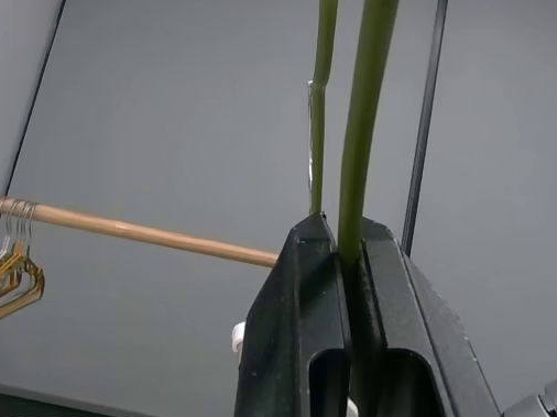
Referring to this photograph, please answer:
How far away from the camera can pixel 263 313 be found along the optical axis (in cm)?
7.1

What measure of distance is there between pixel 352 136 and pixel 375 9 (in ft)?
0.070

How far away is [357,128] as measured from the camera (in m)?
0.073

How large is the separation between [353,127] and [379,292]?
28 mm

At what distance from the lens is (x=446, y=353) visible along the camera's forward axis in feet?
0.204

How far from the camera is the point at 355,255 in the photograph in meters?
0.079

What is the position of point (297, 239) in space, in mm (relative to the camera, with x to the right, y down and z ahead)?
(4, 6, 80)

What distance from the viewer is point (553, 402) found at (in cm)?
33.8

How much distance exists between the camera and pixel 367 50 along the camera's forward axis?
63mm

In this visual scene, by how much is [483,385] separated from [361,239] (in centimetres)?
3.1

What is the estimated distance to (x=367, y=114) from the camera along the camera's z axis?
0.070 meters

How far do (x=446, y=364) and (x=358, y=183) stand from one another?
3.3 cm

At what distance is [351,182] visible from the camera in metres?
0.077

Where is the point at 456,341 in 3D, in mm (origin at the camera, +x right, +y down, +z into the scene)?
(27, 20, 64)
